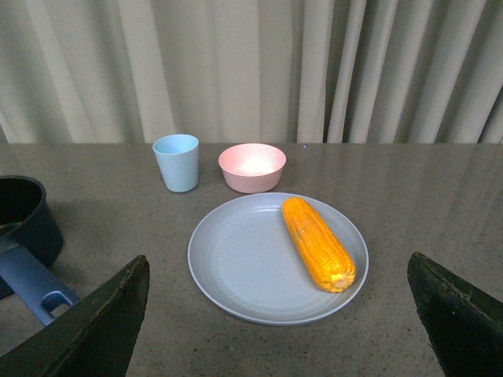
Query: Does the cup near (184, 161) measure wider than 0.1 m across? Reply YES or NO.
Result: NO.
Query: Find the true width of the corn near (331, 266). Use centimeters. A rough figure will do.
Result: 5
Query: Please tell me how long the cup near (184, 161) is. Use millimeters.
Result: 102
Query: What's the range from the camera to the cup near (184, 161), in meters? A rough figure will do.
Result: 0.51
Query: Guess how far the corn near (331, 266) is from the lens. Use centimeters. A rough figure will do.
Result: 34
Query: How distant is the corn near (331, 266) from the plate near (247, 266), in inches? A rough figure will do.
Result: 4
